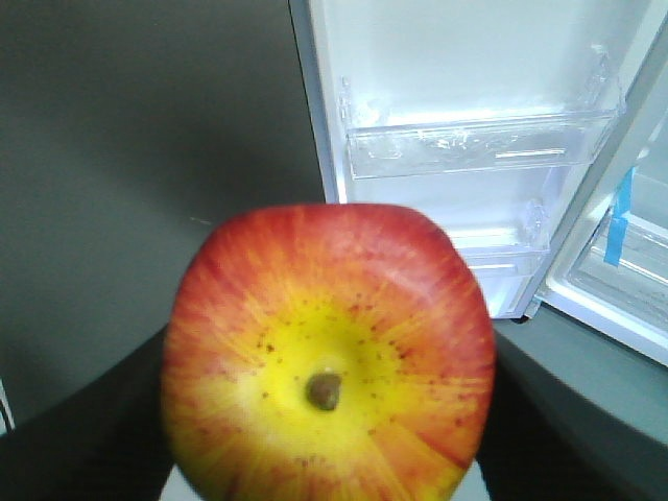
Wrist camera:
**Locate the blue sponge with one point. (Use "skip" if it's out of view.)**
skip

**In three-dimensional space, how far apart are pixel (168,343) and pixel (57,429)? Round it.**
~3 cm

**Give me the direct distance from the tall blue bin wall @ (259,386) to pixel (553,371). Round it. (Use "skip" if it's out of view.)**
skip

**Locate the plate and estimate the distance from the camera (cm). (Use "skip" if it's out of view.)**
skip

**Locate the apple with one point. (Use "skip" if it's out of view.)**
(329,355)

